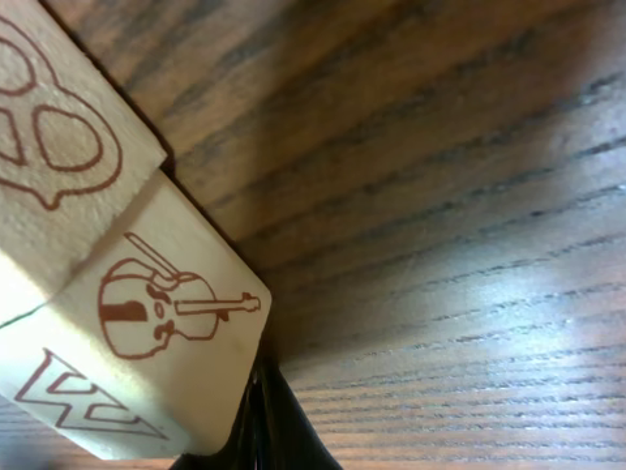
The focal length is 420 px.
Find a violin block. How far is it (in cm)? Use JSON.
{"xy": [121, 363], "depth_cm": 5.0}
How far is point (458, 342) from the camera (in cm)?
7.5
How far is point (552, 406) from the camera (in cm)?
8.0
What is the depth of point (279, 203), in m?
0.066
